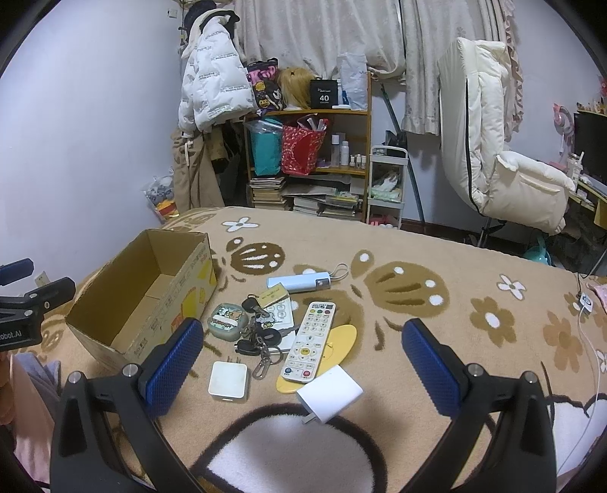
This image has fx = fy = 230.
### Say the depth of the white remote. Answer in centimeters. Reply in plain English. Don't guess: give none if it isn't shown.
The white remote sits about 29.0 centimeters away.

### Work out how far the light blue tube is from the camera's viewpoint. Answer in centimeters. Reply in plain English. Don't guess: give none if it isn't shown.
38.8 centimeters, roughly.

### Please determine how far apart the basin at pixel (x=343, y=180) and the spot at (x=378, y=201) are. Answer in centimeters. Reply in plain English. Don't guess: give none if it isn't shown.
none

